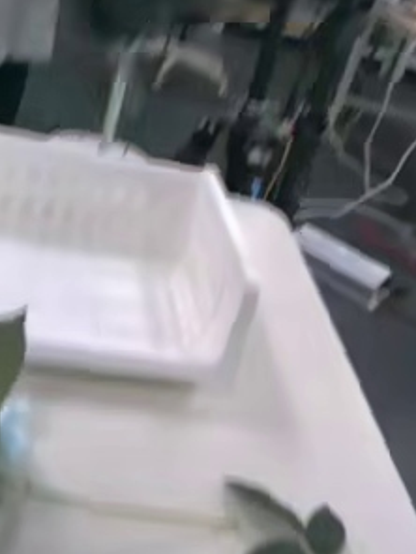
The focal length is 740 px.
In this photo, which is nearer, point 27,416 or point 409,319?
point 27,416

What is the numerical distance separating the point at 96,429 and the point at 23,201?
0.327 metres

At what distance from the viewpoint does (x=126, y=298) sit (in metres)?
0.790

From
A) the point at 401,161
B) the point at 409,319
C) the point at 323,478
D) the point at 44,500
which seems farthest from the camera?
the point at 401,161

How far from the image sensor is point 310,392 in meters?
0.757

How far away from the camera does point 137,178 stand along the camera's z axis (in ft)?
2.788

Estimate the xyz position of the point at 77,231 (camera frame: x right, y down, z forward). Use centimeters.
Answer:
(-15.4, -5.5, 86.4)

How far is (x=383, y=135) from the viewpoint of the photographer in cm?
387.0

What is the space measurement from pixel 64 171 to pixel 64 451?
358 millimetres

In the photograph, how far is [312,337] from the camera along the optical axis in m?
0.845

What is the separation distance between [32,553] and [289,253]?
0.600 meters

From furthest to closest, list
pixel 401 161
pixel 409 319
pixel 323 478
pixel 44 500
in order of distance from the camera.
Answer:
1. pixel 401 161
2. pixel 409 319
3. pixel 323 478
4. pixel 44 500

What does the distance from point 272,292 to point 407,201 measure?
2.646m

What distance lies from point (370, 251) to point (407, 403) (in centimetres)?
86.2

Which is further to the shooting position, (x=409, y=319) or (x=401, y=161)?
(x=401, y=161)

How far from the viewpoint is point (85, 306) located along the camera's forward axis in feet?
2.472

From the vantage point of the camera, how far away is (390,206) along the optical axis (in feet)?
10.837

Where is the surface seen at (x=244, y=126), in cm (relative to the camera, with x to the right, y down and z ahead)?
(6.2, -25.9, 125.7)

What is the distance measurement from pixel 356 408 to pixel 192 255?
0.248m

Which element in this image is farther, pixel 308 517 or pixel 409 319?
pixel 409 319

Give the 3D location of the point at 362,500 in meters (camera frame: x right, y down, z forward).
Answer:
(0.134, 0.194, 0.647)

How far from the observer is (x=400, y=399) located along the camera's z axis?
2135mm

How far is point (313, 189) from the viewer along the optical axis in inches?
126.23
